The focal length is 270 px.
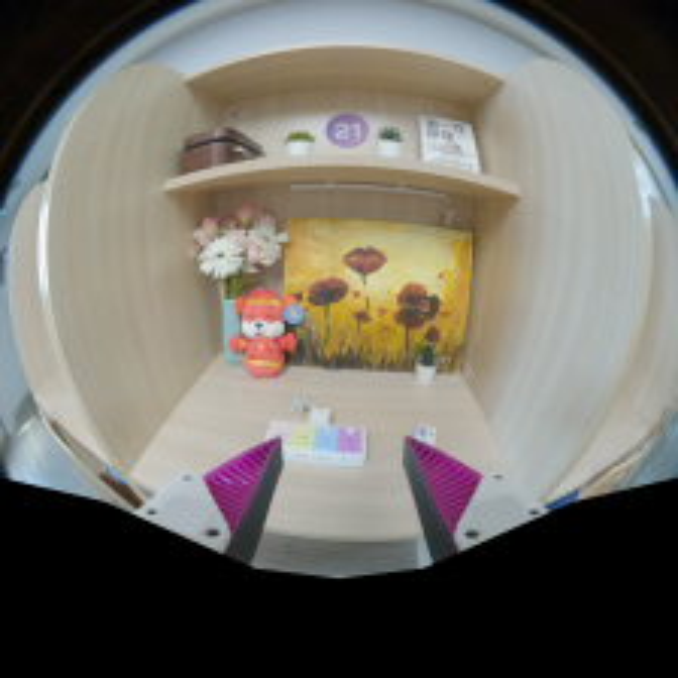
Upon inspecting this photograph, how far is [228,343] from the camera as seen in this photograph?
658mm

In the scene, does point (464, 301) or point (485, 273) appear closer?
point (485, 273)

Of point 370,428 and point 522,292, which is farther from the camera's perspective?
point 370,428

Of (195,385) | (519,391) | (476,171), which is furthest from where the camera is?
(195,385)

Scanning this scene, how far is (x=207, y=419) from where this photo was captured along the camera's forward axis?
0.529 metres

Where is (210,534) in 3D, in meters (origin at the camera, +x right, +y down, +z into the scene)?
(-0.043, 0.066, 0.061)

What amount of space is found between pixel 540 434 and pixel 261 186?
0.871 metres

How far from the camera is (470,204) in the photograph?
60.8 cm

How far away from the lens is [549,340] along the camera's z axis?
33.6 centimetres

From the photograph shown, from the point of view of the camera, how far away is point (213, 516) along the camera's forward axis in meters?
0.069

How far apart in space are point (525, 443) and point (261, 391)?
604mm

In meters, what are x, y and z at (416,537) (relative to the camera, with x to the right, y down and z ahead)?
(0.119, 0.309, 0.309)

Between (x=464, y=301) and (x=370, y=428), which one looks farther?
(x=464, y=301)

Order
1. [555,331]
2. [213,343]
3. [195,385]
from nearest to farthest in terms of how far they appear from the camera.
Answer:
[555,331] < [195,385] < [213,343]

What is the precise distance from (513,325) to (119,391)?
2.584ft

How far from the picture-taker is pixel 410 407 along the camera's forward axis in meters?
0.593

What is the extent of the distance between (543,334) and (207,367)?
0.839 metres

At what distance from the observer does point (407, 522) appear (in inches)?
13.03

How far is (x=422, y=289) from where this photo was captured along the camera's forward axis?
660 mm

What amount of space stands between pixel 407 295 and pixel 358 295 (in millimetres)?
126

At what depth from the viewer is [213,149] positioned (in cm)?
38.7

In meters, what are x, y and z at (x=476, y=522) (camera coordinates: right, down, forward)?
(0.047, 0.063, 0.064)

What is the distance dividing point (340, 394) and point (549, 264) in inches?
21.11
